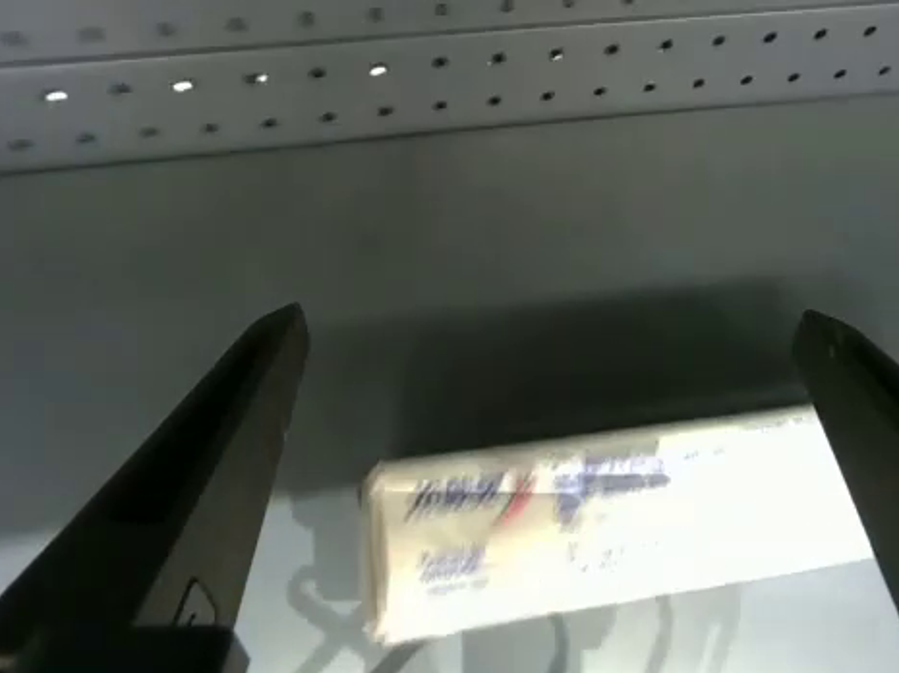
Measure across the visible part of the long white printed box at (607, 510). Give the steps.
True size ≈ 4.6 cm
Edge pixels: (595, 435), (622, 601)
Size in the image = sqrt((622 - 595)^2 + (601 - 435)^2) = 168 px
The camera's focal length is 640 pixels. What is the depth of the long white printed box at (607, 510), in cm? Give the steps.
Distance from the camera = focal length * true size / size in the image = 640 * 4.6 / 168 = 17.5 cm
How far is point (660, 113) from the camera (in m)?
0.313
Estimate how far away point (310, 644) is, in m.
0.209
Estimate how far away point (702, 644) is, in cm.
21.2
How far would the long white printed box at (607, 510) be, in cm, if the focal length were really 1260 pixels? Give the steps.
Distance from the camera = focal length * true size / size in the image = 1260 * 4.6 / 168 = 34.5 cm
